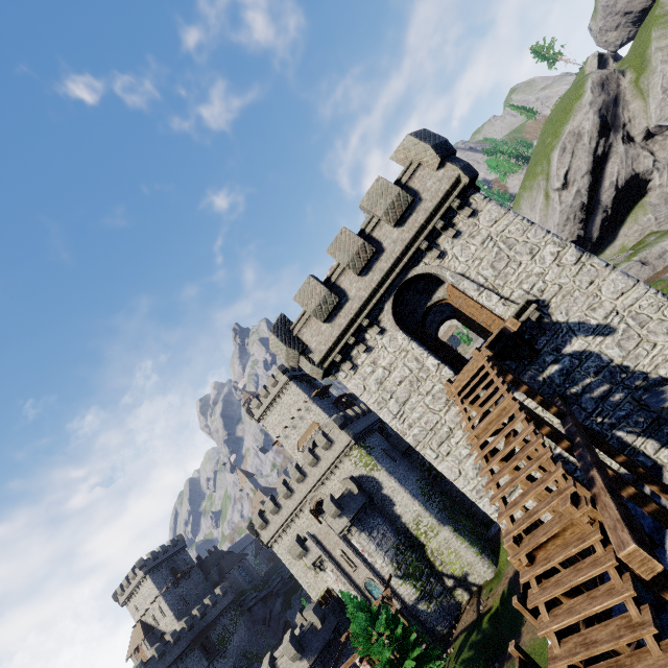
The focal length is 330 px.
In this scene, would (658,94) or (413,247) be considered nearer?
(413,247)

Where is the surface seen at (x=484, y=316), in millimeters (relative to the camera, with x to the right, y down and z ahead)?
(6181, -706, 13688)

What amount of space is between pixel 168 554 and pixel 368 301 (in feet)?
279

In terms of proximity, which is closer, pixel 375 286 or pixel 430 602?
pixel 375 286

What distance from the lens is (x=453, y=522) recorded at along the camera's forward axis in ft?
128

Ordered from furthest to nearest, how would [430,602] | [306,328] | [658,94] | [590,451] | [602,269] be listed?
[658,94] → [430,602] → [306,328] → [602,269] → [590,451]

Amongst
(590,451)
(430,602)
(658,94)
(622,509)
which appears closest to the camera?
(622,509)

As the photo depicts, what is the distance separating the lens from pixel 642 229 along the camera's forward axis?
189 feet

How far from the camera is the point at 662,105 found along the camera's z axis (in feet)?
167

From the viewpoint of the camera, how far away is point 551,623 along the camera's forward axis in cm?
529

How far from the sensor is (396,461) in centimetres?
4434

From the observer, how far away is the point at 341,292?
14.8m

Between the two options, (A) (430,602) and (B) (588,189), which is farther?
(B) (588,189)

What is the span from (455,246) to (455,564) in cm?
3734

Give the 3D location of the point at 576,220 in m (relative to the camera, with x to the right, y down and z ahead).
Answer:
(42.80, -19.97, 58.91)

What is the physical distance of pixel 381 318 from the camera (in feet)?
47.8

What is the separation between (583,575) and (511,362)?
8.44 metres

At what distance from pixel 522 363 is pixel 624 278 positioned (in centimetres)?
437

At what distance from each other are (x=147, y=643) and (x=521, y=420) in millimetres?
89522

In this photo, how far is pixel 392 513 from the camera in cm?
3994

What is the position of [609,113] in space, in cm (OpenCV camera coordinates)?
(4511, -3621, 5478)

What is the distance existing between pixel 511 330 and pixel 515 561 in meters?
6.71

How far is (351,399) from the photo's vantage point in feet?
203
